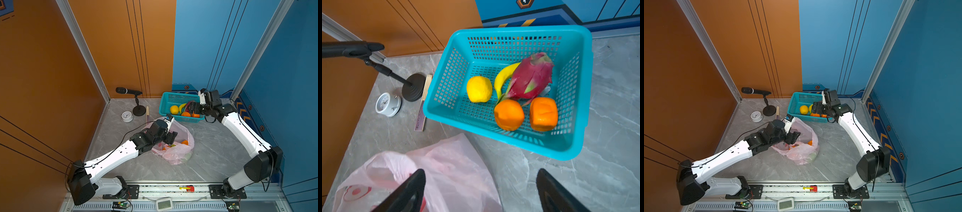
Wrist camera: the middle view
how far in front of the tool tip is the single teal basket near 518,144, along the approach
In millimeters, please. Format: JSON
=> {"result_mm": 111}
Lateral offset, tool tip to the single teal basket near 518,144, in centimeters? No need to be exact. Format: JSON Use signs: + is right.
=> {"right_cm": 7}
